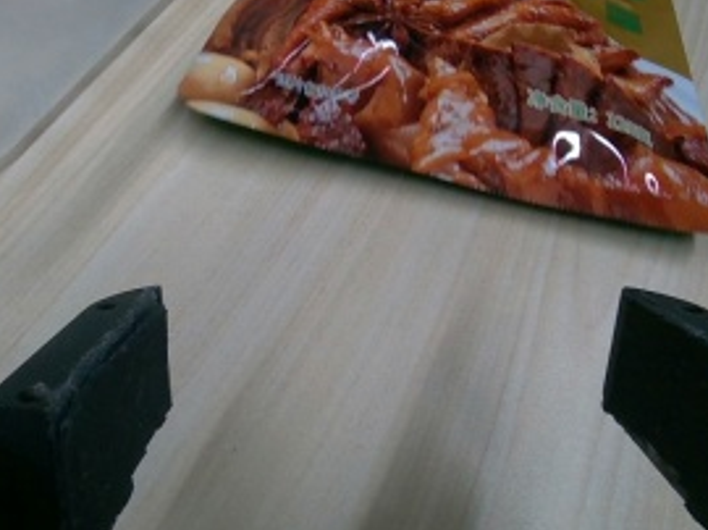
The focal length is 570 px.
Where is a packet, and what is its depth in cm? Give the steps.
Location: (491, 80)
Opposite edges: (225, 14), (699, 106)
Size in the image = √((699 - 225)² + (106 - 14)²) = 483 px
Actual size ≈ 15.6 cm
Distance = focal length · actual size / size in the image = 570 · 15.6 / 483 = 18.4 cm
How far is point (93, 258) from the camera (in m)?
0.139
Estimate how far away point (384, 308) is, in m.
0.144
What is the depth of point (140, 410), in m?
0.080
